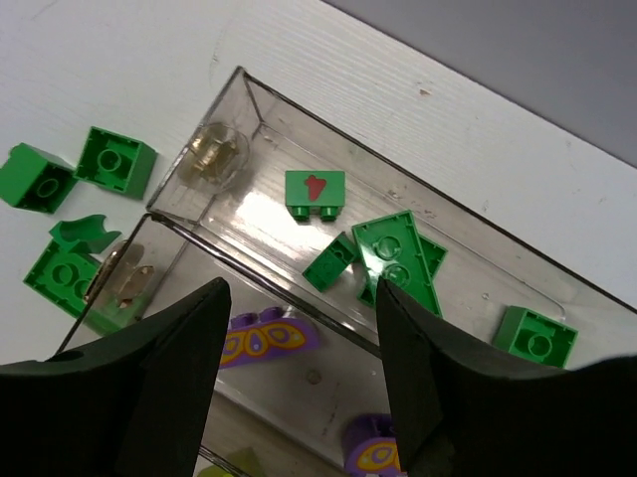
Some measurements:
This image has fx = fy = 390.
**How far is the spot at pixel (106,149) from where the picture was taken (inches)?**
9.0

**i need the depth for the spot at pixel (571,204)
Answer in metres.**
0.241

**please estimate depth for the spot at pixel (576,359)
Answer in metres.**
0.235

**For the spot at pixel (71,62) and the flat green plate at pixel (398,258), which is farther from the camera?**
spot at pixel (71,62)

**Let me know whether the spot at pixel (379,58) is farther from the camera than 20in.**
No.

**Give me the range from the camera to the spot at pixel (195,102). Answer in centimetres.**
24.4

